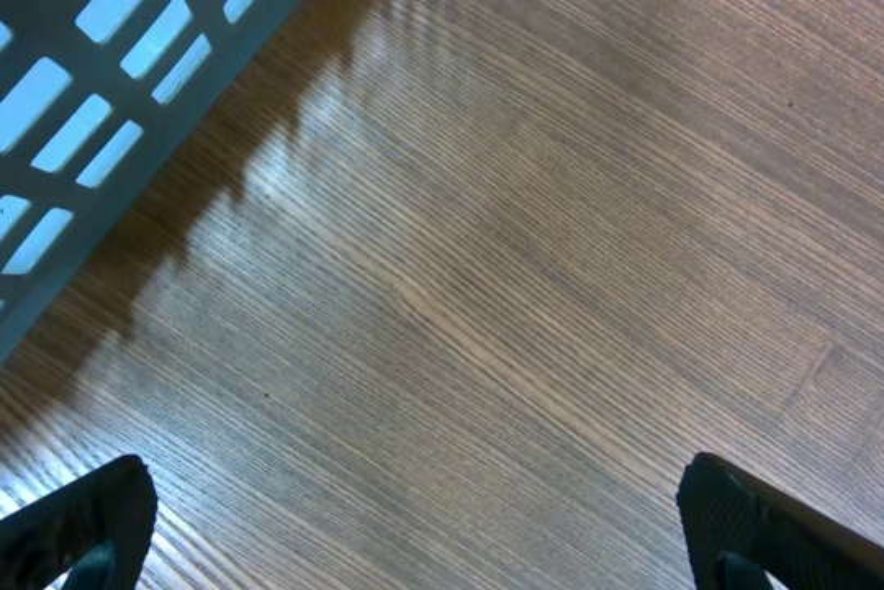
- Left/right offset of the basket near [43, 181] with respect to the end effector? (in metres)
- 0.109 meters left
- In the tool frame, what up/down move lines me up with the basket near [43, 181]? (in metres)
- 0.035 meters up
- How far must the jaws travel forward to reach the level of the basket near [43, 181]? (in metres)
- 0.080 meters
